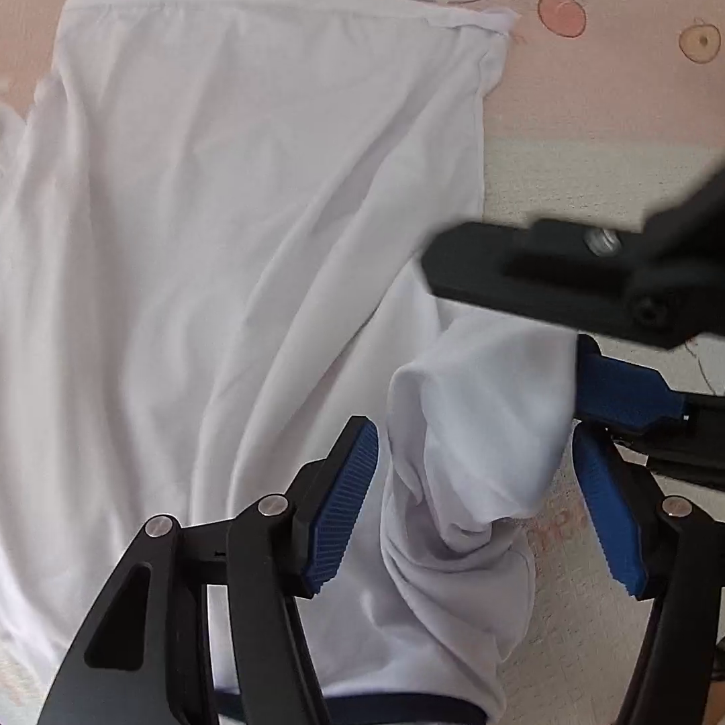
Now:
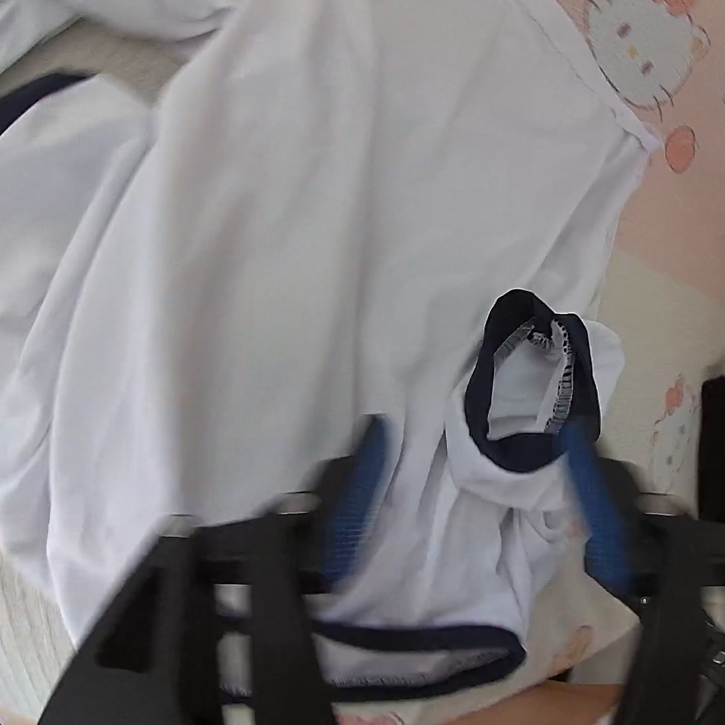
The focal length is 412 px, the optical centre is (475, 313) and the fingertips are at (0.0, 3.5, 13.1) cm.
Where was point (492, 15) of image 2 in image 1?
[217, 34]
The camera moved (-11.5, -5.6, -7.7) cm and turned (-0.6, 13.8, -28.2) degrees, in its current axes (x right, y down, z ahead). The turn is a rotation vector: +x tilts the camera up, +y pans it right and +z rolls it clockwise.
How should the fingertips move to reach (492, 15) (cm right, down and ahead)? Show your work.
Same point in image 1: (217, 34)
Lens distortion: too large to triangulate
Depth by eye ≈ 22.4 cm
Right of the camera ≈ 1.1 cm
Down from the camera ≈ -20.0 cm
Offset = (right, down, depth) - fingertips = (1.1, -20.0, 22.4) - (0.0, 3.5, 13.1) = (1.1, -23.5, 9.3) cm
Between the fingers? no
